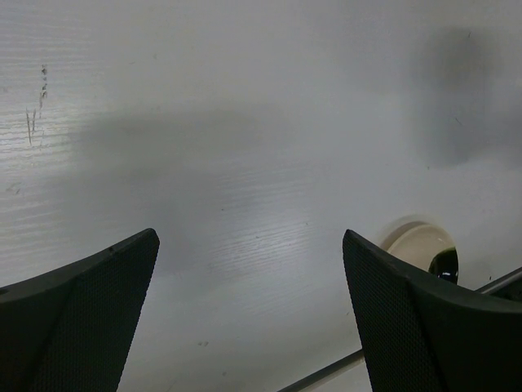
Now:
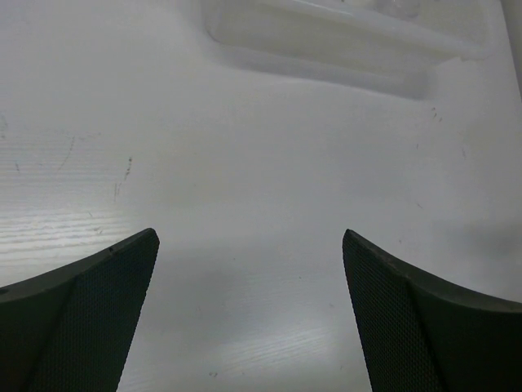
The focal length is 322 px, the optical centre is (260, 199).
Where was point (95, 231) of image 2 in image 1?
[10, 189]
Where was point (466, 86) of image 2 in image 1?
out of view
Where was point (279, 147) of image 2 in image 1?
[281, 40]
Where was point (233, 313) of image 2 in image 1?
[223, 274]
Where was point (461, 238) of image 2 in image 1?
[493, 156]
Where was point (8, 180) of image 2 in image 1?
out of view
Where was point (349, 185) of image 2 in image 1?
[374, 96]
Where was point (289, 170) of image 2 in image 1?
[295, 77]
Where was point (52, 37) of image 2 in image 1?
out of view
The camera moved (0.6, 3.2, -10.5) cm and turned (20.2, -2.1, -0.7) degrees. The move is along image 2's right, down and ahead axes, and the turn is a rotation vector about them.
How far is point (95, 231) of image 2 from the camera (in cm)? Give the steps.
In image 1: (10, 189)
Lens distortion: small
Corrected for the turn = (10, 189) rotated by (-20.2, 2.1, 0.7) degrees = (16, 302)
Parallax in x = 16 - 95 = -79 px
Pixels from centre = 16 - 260 = -244 px
Depth = (focal length * move right - pixels from centre * move ahead) / parallax = (322 * 0.6 - (-244) * (-10.5)) / (-79) = (193.2 - 2562) / (-79) = -2368.8 / (-79) = 30.0 cm
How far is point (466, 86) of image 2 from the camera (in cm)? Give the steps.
In image 1: out of view, so can't triangulate
Estimated depth: about 59.9 cm
